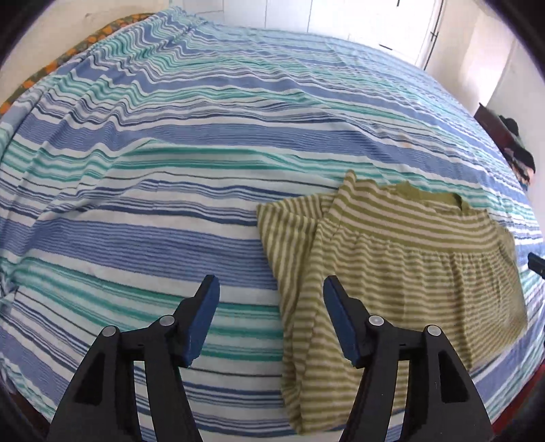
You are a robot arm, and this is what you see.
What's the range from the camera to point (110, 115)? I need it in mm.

Approx. 260 millimetres

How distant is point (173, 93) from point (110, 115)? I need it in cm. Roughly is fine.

Approx. 13 centimetres

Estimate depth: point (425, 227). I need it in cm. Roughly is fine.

Approx. 21 centimetres

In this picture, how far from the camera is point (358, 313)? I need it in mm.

Approx. 79 millimetres

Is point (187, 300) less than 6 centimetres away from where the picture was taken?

No

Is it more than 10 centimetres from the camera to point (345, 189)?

Yes

